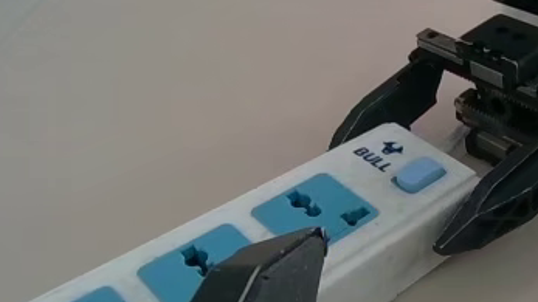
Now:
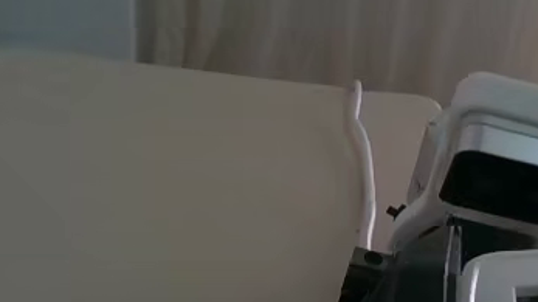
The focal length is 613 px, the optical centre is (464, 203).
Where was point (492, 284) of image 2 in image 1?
moved
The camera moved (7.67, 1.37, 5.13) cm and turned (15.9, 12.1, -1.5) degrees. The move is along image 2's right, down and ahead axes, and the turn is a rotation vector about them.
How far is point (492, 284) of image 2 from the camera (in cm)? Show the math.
Match in image 1: it moved, so can't triangulate
Estimated depth ≈ 9.0 cm
